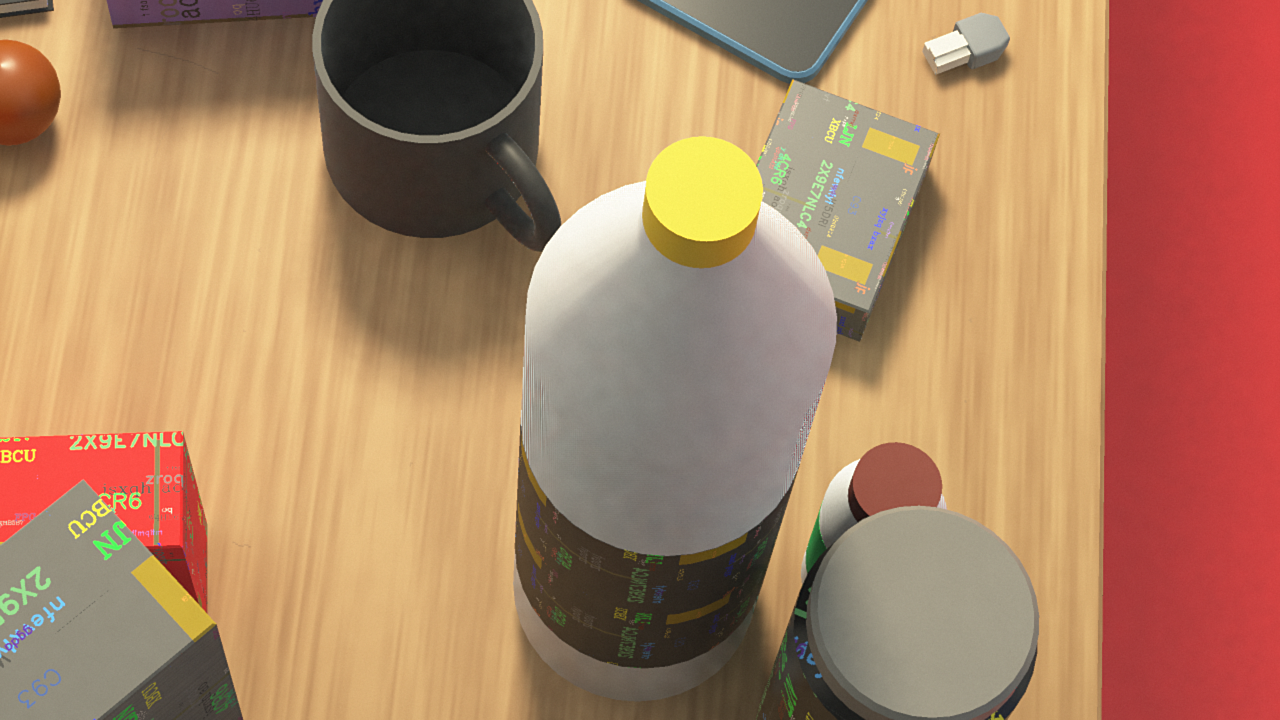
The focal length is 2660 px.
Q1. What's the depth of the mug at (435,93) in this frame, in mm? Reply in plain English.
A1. The camera sees the mug at (435,93) at a depth of 1033 mm.

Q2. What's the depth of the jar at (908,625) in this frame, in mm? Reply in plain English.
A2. The camera sees the jar at (908,625) at a depth of 804 mm.

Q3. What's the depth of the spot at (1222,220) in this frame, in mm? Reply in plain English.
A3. The camera sees the spot at (1222,220) at a depth of 1735 mm.

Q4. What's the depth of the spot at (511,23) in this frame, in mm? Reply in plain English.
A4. The camera sees the spot at (511,23) at a depth of 995 mm.

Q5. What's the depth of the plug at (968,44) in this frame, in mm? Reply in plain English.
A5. The camera sees the plug at (968,44) at a depth of 1048 mm.

